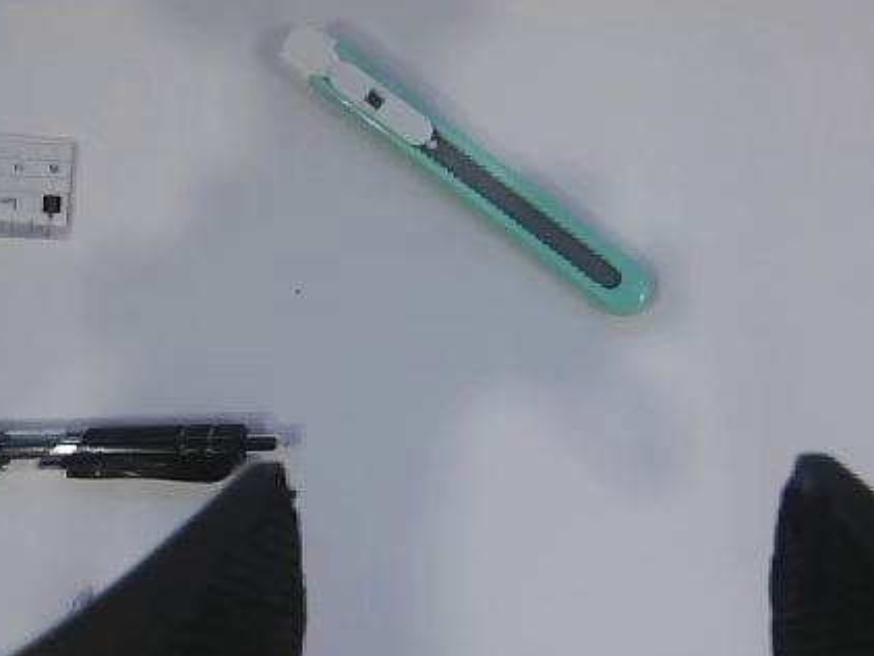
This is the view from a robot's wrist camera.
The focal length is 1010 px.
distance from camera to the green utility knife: 291mm
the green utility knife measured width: 15mm
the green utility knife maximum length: 129mm
